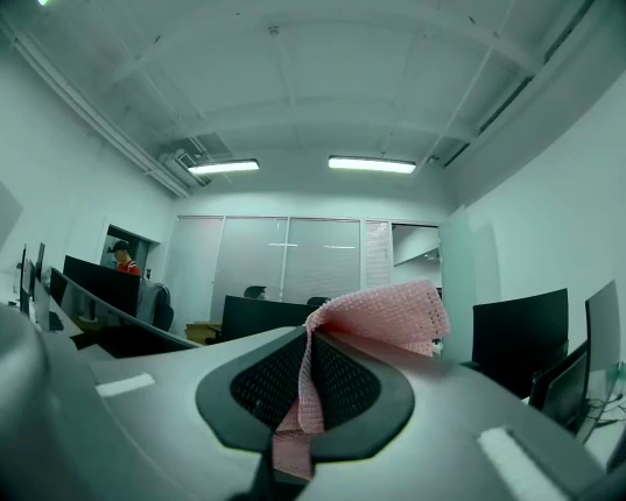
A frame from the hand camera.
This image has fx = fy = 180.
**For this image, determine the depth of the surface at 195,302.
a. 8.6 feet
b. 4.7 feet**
a. 8.6 feet

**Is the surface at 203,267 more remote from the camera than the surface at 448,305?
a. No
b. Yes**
b. Yes

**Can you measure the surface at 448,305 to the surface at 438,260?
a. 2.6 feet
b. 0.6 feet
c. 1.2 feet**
a. 2.6 feet

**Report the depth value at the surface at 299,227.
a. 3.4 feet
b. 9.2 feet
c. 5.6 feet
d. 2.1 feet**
b. 9.2 feet

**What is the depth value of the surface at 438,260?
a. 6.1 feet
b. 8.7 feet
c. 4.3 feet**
b. 8.7 feet

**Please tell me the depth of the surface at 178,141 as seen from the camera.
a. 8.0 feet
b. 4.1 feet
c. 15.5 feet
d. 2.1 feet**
a. 8.0 feet

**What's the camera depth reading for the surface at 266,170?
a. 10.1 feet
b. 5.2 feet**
a. 10.1 feet

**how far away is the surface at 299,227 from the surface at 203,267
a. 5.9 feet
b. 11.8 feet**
a. 5.9 feet

